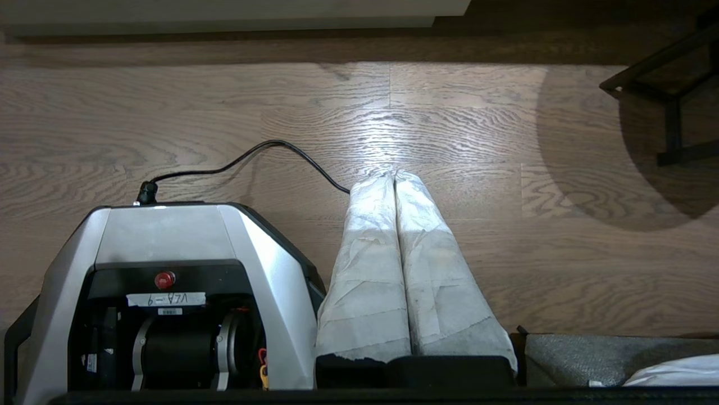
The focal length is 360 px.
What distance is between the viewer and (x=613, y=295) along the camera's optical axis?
0.810 meters

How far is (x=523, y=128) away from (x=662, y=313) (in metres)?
0.526

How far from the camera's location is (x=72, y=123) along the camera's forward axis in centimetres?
84.7

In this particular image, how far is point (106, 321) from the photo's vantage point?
0.611 m

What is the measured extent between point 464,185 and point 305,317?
467 mm

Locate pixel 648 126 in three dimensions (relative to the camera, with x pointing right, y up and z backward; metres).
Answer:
(0.671, 0.182, -0.822)

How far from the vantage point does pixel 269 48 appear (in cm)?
84.7

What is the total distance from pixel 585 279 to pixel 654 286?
16.0 cm

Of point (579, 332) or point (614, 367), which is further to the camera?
point (579, 332)

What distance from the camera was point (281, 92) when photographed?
0.843 meters

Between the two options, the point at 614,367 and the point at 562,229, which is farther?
the point at 562,229

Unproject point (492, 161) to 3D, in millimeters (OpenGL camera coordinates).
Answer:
(306, 99, -825)

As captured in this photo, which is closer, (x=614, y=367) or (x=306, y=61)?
(x=614, y=367)

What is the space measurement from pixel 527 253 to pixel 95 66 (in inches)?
43.66

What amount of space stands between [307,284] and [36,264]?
2.332ft

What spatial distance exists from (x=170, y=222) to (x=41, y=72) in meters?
0.634

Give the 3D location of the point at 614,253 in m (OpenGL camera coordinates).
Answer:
(0.584, -0.112, -0.813)

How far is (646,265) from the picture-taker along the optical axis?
812 millimetres

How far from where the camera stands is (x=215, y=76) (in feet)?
2.778

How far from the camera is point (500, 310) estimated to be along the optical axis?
2.654ft

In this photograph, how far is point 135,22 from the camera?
0.794 metres
